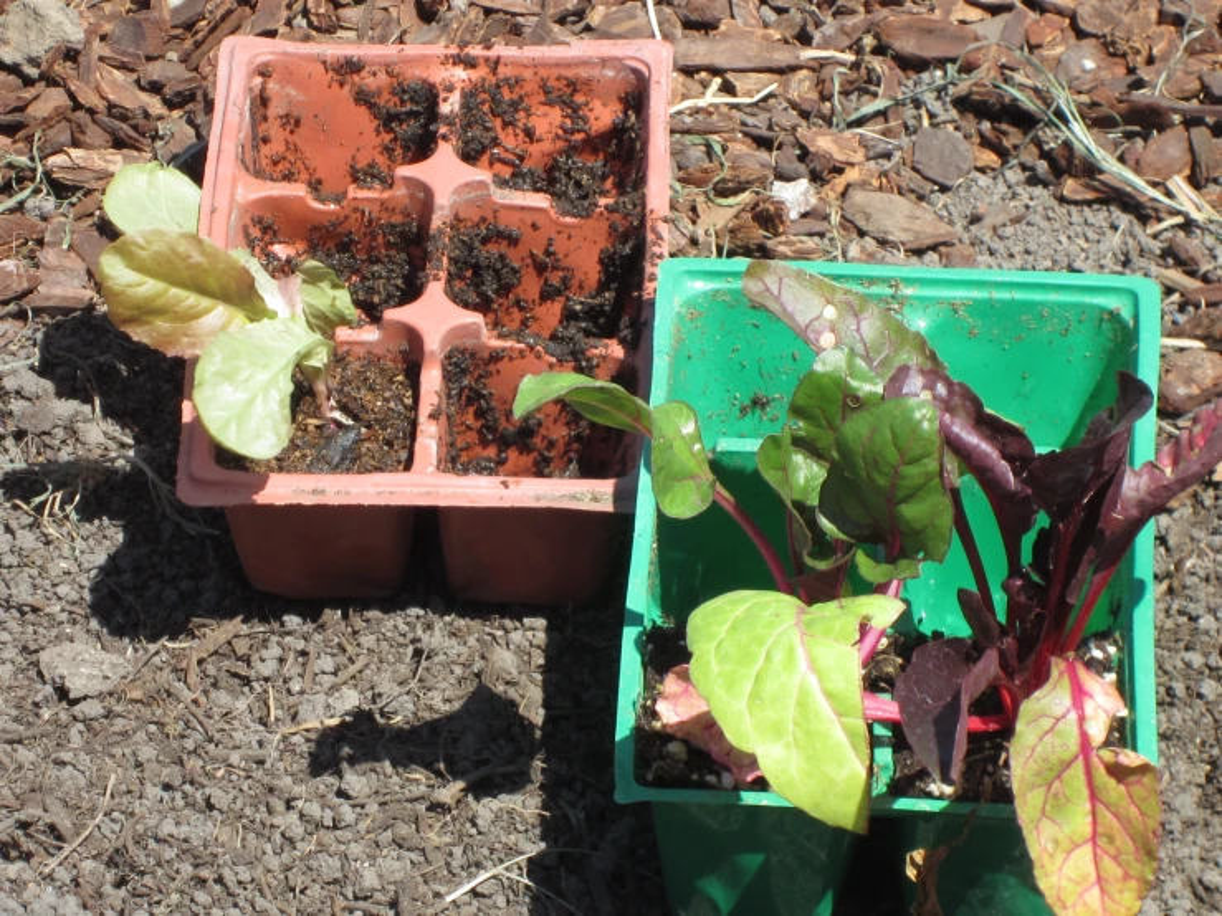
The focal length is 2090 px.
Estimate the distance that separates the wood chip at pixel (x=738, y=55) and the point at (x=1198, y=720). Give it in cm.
30.6 cm
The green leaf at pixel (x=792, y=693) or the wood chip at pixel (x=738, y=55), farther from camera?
the wood chip
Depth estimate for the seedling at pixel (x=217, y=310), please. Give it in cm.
62.8 cm
